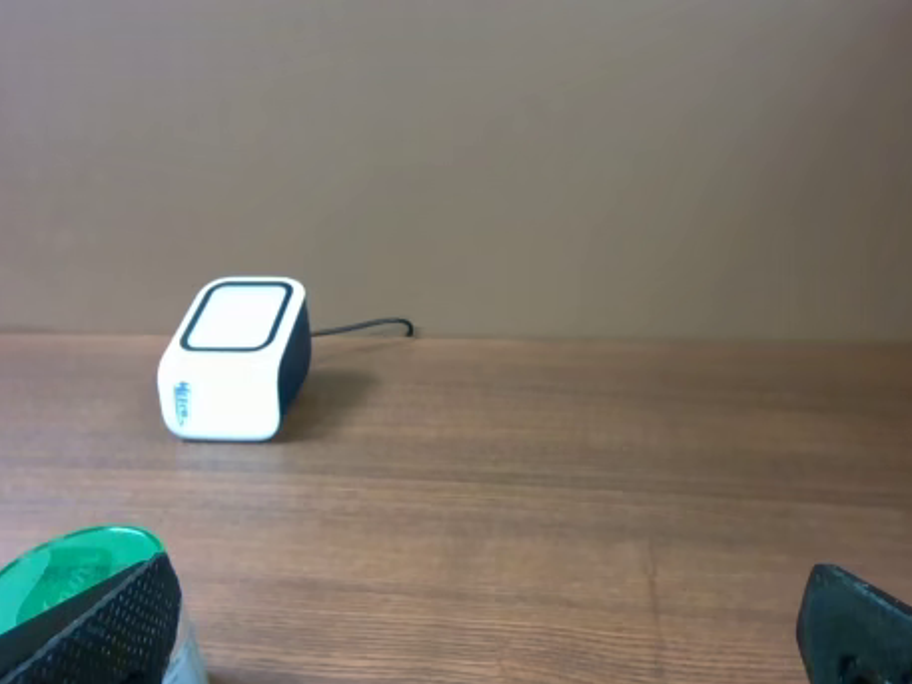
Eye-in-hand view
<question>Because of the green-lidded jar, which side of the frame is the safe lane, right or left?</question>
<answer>Right.</answer>
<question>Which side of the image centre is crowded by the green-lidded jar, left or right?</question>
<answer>Left.</answer>
